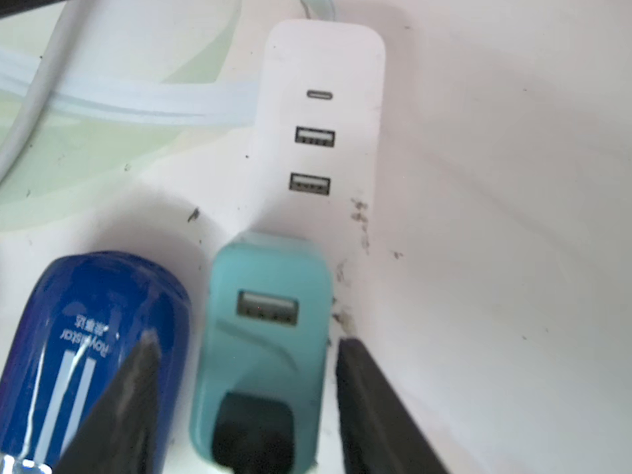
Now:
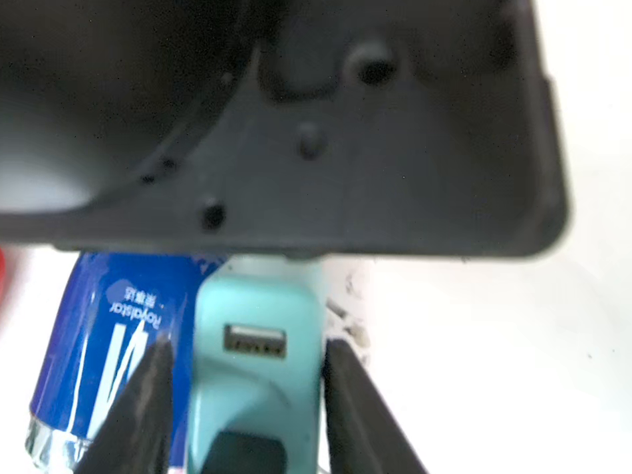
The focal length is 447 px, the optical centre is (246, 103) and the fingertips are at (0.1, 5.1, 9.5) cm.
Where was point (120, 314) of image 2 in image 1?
[70, 341]
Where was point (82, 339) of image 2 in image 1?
[35, 365]
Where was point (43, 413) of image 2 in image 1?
out of view
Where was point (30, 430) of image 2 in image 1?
out of view
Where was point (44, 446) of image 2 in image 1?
out of view
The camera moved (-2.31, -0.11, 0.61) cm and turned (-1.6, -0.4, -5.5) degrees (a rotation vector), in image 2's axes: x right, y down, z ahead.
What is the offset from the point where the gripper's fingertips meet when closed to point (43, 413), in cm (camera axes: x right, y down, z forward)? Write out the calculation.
In image 1: out of view, so can't triangulate
Depth by eye ≈ 12.7 cm
Right of the camera ≈ -5.8 cm
Down from the camera ≈ 8.2 cm
Offset = (right, down, depth) − fingertips = (-5.8, 8.2, 12.7) − (0.1, 5.1, 9.5) = (-5.9, 3.1, 3.2) cm
Is that point where the fingertips would close? no
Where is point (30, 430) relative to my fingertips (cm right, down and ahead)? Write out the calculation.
In image 1: out of view, so can't triangulate
Depth by eye ≈ 13.0 cm
Right of the camera ≈ -6.3 cm
Down from the camera ≈ 8.8 cm
Offset = (right, down, depth) − fingertips = (-6.3, 8.8, 13.0) − (0.1, 5.1, 9.5) = (-6.4, 3.7, 3.5) cm
Is that point where the fingertips would close? no
